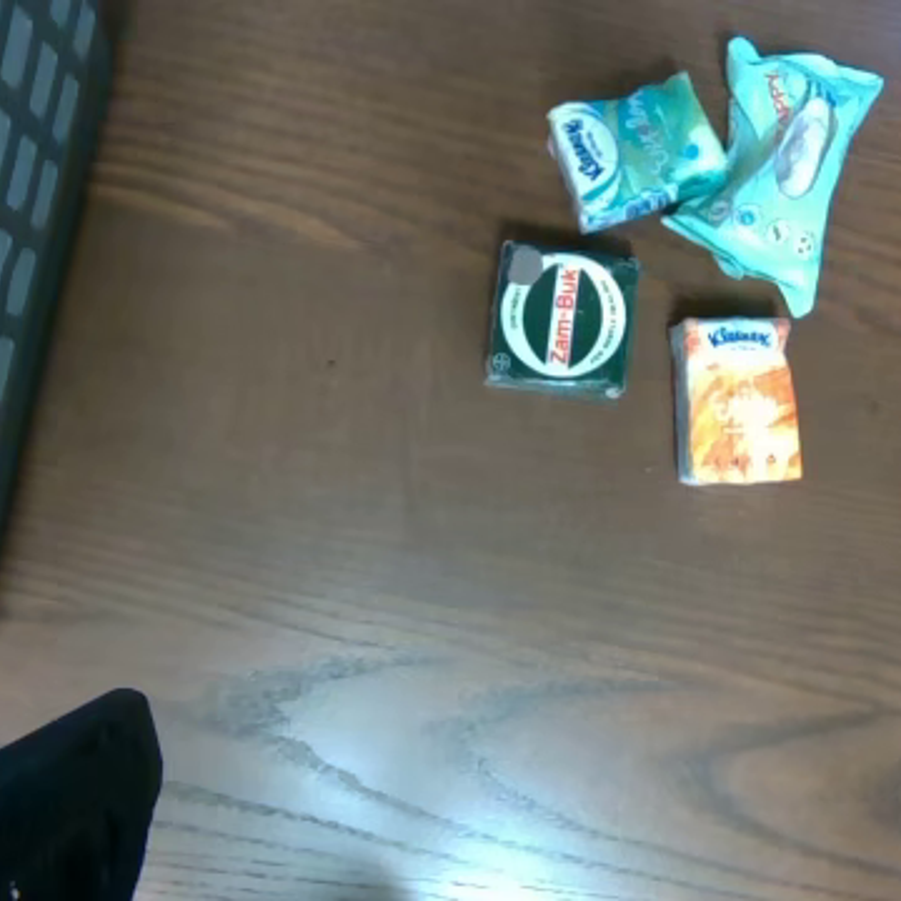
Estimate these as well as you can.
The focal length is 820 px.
the teal wipes pack seen at 802,98 lateral side vs the fingertips ... right
required lateral move for the green box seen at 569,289 ... right
the orange pack seen at 734,384 lateral offset relative to the gripper (cm; use signs: + is right) ... 8.3
Tool tip up/down in camera frame to the teal wipes pack seen at 802,98 ... up
the orange pack seen at 734,384 offset from the gripper tips along pointing direction (cm) ... 26.3
end effector to the teal wipes pack seen at 802,98 axial (cm) ... 32.6
forward gap from fingertips along the approach axis to the green box (cm) ... 28.6
